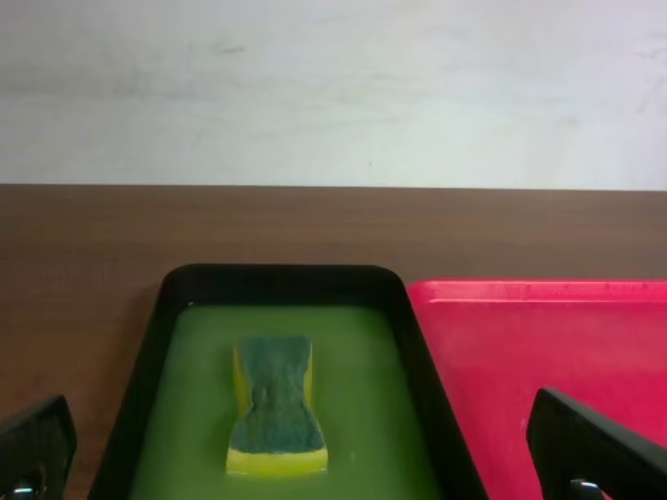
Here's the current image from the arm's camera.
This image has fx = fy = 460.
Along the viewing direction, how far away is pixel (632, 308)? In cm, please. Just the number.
44.0
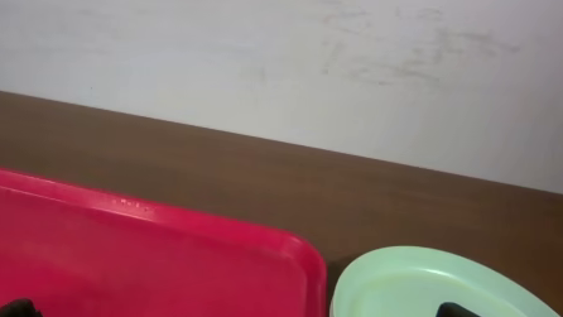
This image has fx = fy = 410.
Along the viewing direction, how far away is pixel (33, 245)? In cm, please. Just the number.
33.4
